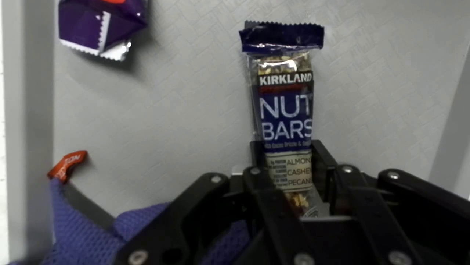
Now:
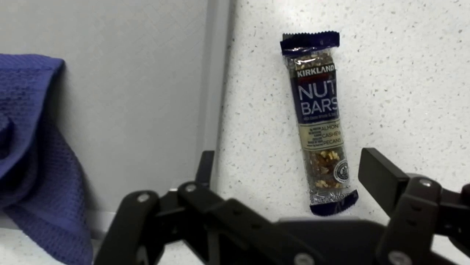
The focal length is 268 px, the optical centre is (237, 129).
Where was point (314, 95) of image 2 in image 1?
moved
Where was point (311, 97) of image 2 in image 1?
moved
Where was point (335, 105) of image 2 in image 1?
moved
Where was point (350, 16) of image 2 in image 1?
out of view
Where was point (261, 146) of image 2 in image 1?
out of view
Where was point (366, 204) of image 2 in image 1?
out of view
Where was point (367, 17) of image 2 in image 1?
out of view
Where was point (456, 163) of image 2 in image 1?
out of view
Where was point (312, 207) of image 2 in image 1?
out of view
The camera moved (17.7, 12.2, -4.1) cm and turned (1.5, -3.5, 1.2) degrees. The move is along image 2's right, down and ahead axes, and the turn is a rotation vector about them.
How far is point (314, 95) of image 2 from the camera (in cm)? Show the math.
Same point in image 1: it moved, so can't triangulate
Depth by eye ~ 21.8 cm
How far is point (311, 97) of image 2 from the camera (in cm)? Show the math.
Same point in image 1: it moved, so can't triangulate
Depth by eye ~ 21.9 cm
